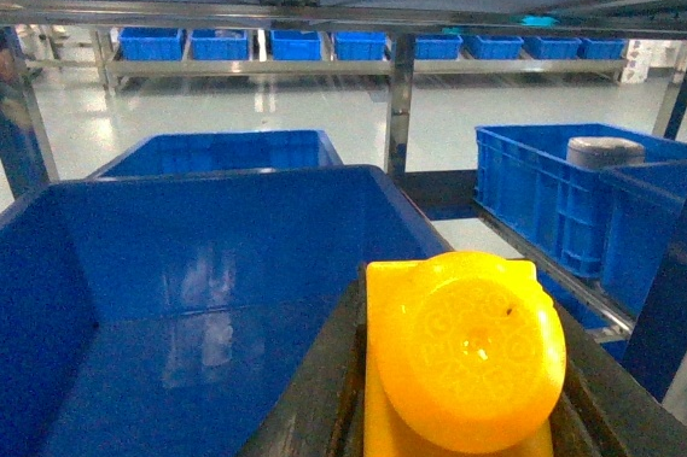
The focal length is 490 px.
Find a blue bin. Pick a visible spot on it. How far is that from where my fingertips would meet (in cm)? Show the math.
Where the fingertips would meet: at (440, 300), depth ≈ 10.0 cm
Blue bin: at (298, 148), depth ≈ 95.2 cm
Ahead = object depth - fingertip depth = 95.2 - 10.0 = 85.2 cm
Right of the fingertips ≈ -20.2 cm
Down from the fingertips ≈ -10.4 cm
Straight-line distance = sqrt(ahead^2 + right^2 + down^2) = sqrt(85.2^2 + (-20.2)^2 + (-10.4)^2) = 88.2 cm
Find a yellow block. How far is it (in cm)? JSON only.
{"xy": [465, 371], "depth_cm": 6.4}
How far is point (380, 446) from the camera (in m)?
0.07
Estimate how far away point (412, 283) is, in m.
0.07
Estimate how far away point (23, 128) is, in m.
0.81
